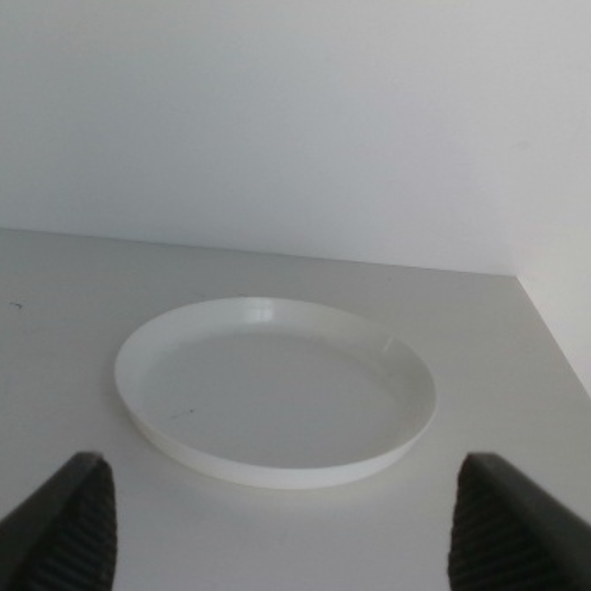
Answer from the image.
claw tip to the white bowl located at (275, 389) distance = 34.2 cm
